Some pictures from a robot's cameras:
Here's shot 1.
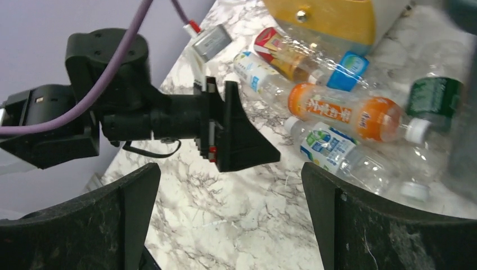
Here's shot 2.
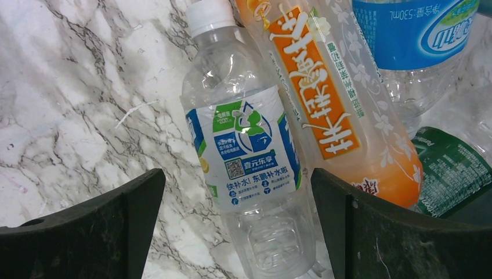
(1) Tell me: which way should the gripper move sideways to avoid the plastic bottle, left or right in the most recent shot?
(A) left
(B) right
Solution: A
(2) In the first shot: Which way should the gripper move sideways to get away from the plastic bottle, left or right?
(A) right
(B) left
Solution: B
